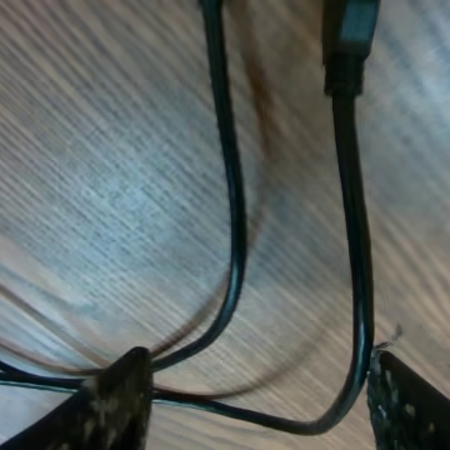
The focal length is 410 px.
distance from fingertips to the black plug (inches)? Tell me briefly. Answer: 2.9in in a straight line.
